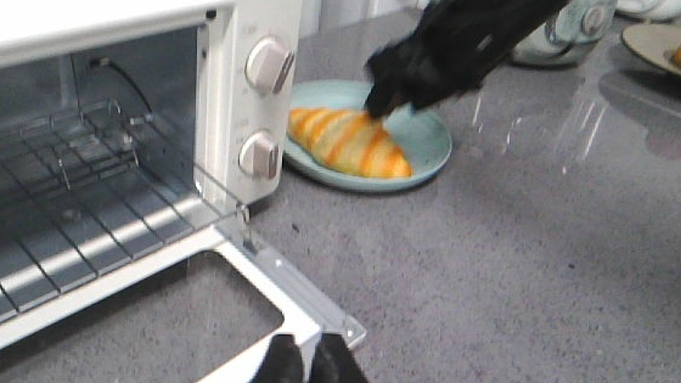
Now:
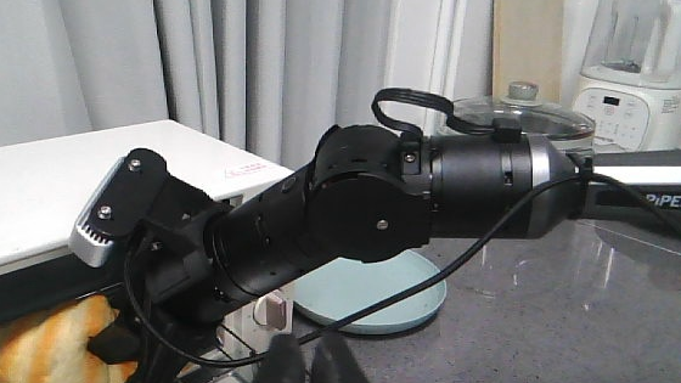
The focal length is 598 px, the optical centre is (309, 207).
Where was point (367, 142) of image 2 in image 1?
moved
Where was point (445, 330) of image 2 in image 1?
[444, 189]
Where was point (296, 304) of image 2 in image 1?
[286, 153]
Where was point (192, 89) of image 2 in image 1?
out of view
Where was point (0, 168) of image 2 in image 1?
out of view
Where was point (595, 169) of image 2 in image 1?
moved
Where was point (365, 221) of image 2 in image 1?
moved
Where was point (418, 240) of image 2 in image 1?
moved
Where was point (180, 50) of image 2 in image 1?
out of view
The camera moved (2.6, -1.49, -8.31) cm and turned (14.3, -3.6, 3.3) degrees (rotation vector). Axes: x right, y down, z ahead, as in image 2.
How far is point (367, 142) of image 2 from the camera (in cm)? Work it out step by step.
Match in image 1: it moved, so can't triangulate
Estimated depth ≈ 30.7 cm
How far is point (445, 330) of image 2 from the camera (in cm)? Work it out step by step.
Match in image 1: (444, 189)
Lens distortion: small
With the camera's turn undone = (444, 189) rotated by (-14.3, 3.6, -3.3) degrees = (491, 332)
Shift in x = 491 − 445 = 46 px
Pixels from centre = 491 − 309 = 182 px
Depth = (focal length × move right − pixels from centre × move ahead) / shift = (598 × 2.6 − 182 × (-8.31)) / 46 = (1554.8 − (-1512.42)) / 46 = 3067.22 / 46 = 66.7 cm
